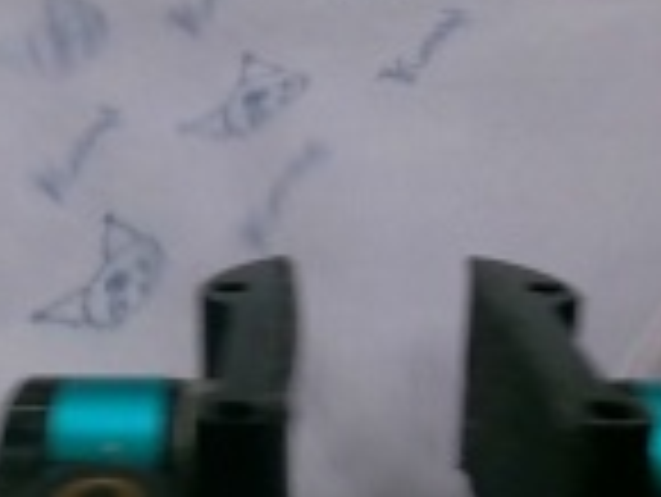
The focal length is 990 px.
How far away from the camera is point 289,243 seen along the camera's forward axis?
0.673ft

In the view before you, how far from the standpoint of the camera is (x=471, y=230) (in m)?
0.21

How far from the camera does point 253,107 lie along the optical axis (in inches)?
9.17

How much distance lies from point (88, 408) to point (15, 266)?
5.22 inches

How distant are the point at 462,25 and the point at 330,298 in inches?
3.55

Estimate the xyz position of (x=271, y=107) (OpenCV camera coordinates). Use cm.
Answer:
(-1.4, -3.3, 23.3)

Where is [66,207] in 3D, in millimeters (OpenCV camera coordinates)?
(-58, -9, 215)

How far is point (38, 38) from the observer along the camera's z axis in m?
0.25

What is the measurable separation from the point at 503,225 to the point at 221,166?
0.06 metres

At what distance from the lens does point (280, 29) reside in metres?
0.25

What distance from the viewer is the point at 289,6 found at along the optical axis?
254 mm

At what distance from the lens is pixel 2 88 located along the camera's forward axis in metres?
0.24

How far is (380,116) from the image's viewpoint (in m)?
0.23

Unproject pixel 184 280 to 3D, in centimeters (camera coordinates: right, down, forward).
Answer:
(-3.0, 0.7, 20.1)

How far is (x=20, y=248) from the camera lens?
0.21m
